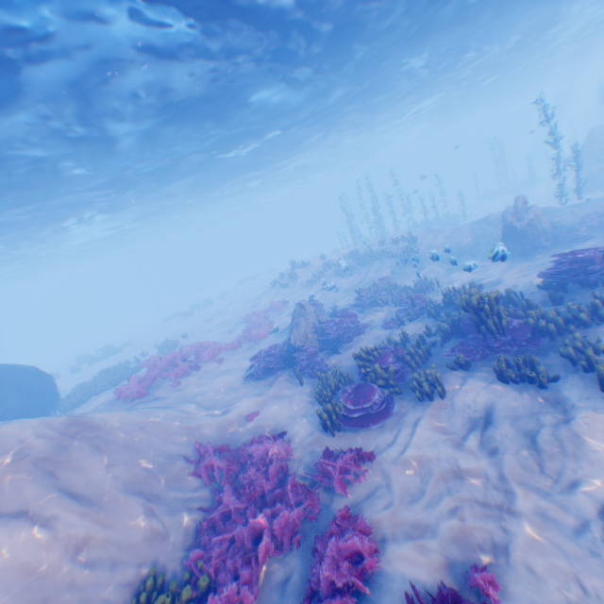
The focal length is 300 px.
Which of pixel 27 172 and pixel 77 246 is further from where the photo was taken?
pixel 77 246

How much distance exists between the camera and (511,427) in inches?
257

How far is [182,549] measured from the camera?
6.12m

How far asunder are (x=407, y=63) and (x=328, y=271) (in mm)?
15056

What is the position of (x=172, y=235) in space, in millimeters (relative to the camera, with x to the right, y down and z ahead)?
(-27930, -14320, 65000)

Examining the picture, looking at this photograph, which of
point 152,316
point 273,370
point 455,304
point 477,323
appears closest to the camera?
point 477,323

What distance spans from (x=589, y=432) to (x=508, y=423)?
4.28 feet

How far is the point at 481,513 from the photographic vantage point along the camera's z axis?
5.25 meters

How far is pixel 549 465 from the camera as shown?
558 centimetres

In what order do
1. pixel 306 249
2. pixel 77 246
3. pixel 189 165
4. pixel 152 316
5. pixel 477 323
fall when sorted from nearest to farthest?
pixel 477 323 → pixel 189 165 → pixel 77 246 → pixel 152 316 → pixel 306 249

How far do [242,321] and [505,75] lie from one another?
38.5 metres

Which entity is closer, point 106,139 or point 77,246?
point 106,139

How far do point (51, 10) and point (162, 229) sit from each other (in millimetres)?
47826

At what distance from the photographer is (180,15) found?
9.39 metres

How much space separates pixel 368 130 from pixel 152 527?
39.0m

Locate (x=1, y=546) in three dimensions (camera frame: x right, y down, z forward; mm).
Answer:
(-4833, 3937, 4855)

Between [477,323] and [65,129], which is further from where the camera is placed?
[65,129]

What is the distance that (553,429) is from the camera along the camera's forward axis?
6.11 meters

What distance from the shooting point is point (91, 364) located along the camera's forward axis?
2906cm

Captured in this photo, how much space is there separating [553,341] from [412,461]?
4.94 metres

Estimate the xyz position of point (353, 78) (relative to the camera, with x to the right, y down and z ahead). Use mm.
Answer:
(3215, -13950, 18875)

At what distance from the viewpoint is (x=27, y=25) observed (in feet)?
26.0

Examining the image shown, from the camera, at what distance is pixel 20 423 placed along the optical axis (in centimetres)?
655
